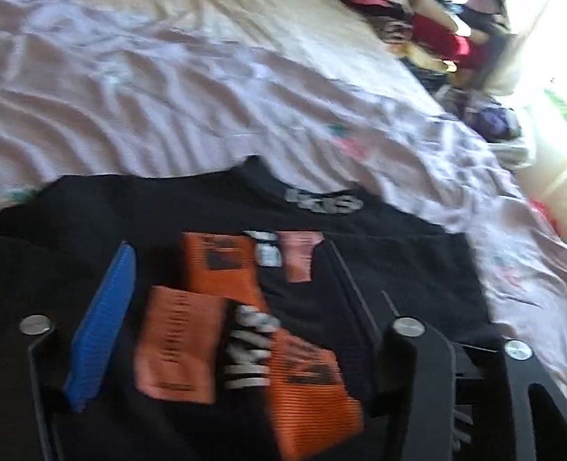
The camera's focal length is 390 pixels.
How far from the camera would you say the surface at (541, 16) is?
141.8 cm
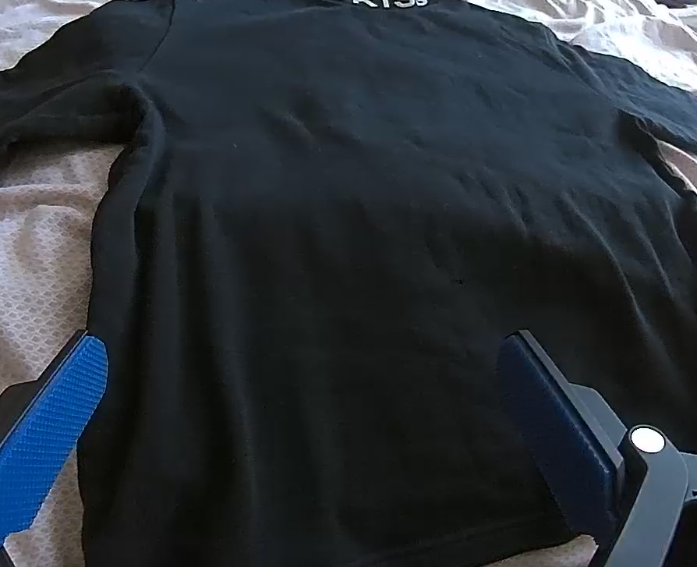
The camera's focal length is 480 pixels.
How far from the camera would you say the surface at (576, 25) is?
45.1 cm
